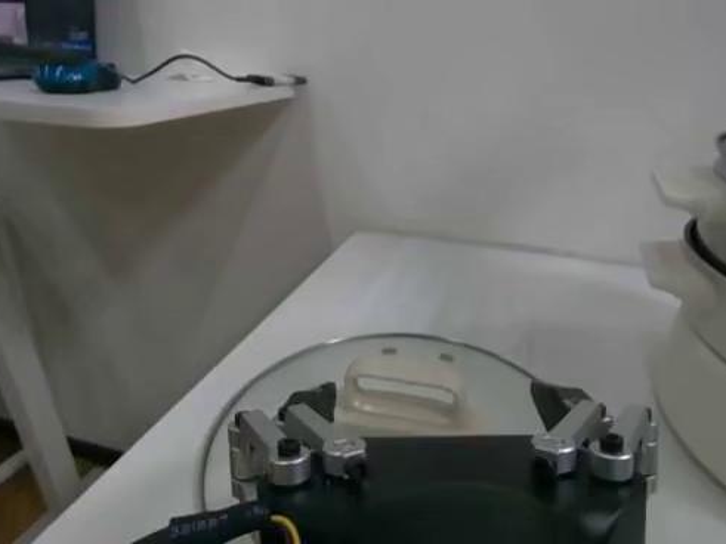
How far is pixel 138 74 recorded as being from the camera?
0.831 m

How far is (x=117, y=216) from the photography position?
97.2 cm

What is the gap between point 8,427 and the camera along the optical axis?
4.774 ft

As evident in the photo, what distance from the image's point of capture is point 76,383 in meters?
1.249

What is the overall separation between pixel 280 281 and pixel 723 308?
0.712 meters

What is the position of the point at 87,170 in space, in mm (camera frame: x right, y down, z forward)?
(-509, -188, 953)

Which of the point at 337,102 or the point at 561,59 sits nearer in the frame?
the point at 561,59

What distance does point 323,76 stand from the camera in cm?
72.0

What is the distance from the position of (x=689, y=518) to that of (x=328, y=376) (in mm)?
290

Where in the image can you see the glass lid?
(402, 388)

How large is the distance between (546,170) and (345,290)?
12.76 inches

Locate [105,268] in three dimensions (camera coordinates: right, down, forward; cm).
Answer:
(-52.3, -0.7, 104.3)

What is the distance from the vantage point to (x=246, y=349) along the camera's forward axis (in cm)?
48.5

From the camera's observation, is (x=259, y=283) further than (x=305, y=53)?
Yes

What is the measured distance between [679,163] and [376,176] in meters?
0.418

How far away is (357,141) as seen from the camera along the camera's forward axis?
738 mm

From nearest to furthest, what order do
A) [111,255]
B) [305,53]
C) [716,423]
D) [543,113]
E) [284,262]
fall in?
[716,423], [543,113], [305,53], [284,262], [111,255]

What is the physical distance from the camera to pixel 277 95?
0.688 meters
